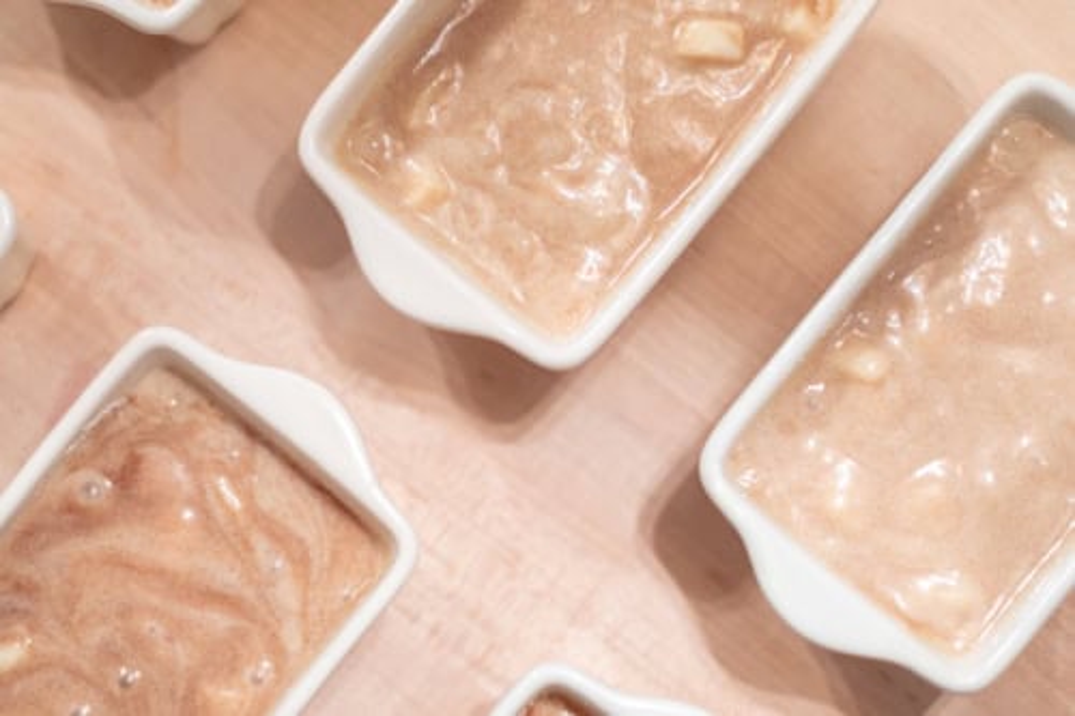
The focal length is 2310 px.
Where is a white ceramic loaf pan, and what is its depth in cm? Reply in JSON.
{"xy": [583, 695], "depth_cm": 65.3}
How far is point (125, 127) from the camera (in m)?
0.704
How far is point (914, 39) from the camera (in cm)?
69.2
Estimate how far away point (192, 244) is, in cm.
70.0
